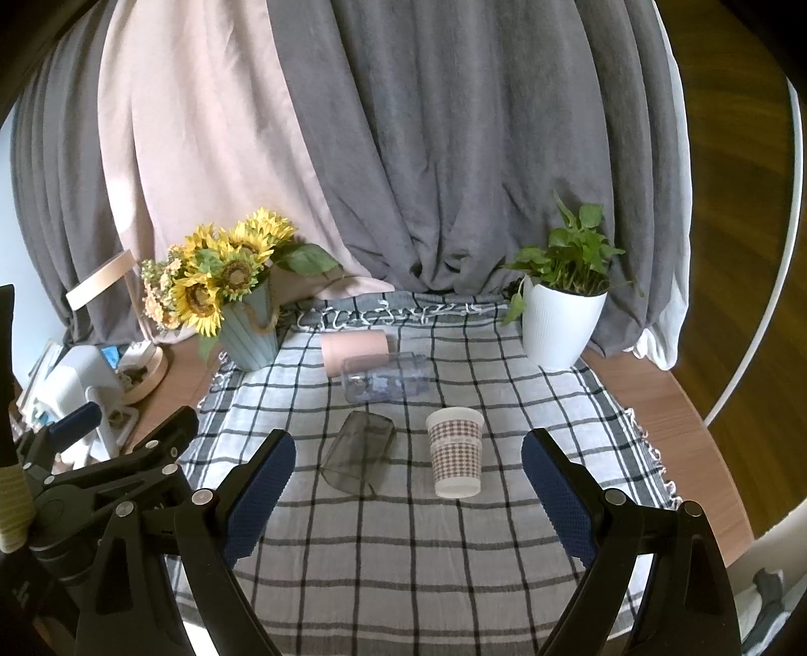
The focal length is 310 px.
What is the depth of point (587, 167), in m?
0.36
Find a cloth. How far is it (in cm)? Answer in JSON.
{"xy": [393, 572], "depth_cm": 26.3}
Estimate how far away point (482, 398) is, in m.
0.45
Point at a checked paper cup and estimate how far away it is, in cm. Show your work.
Pixel: (455, 429)
Edge pixels: (430, 453), (481, 453)
Span in pixels = 481 - 430 = 51 px
Real span ≈ 5.6 cm
Depth = focal length · real span / span in pixels = 310 · 5.6 / 51 = 34.0 cm
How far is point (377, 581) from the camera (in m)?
0.26
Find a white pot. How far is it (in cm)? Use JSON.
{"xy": [559, 322], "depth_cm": 41.9}
